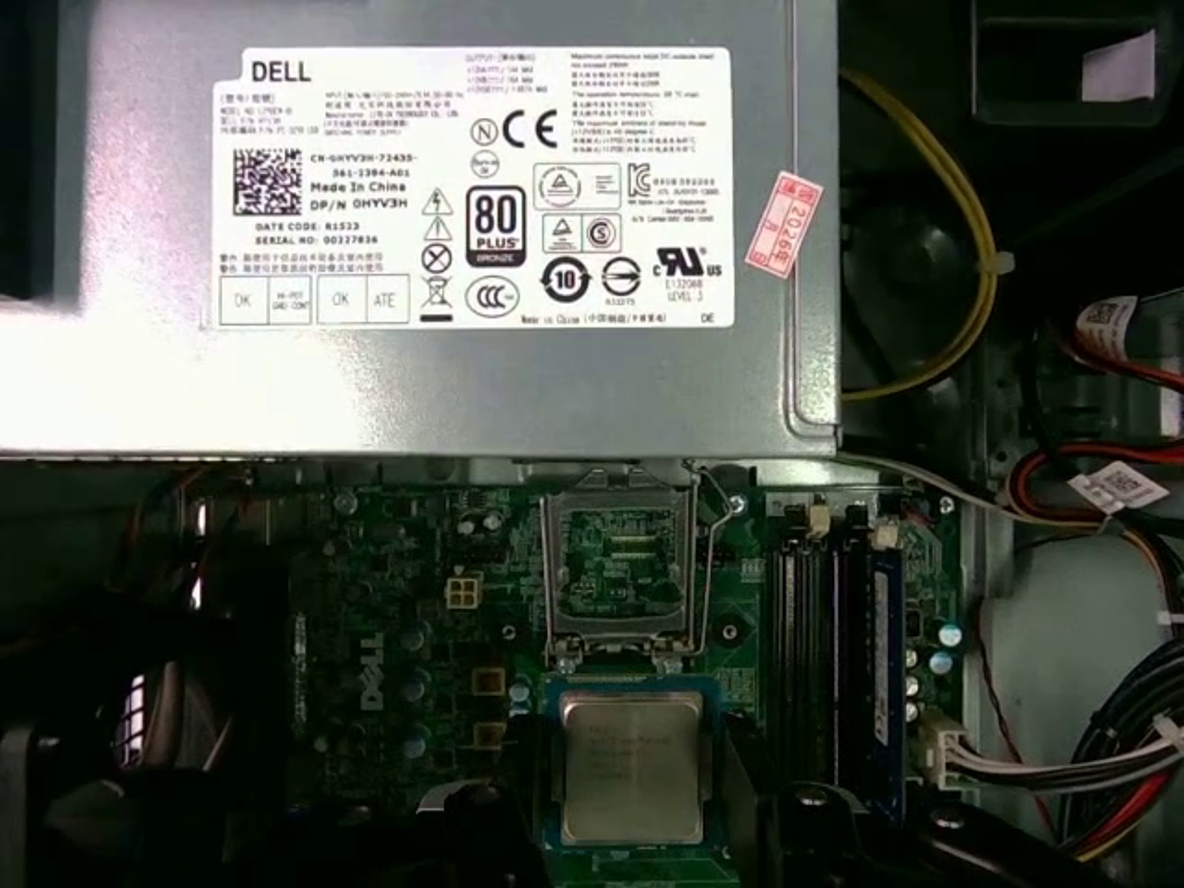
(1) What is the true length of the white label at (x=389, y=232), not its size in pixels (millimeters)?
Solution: 78
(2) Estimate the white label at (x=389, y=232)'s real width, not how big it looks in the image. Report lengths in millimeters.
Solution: 42
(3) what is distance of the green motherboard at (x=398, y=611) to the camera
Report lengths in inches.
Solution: 9.8
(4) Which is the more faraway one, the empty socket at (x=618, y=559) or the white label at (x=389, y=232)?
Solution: empty socket
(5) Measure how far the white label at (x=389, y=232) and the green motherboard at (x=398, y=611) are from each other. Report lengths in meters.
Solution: 0.169
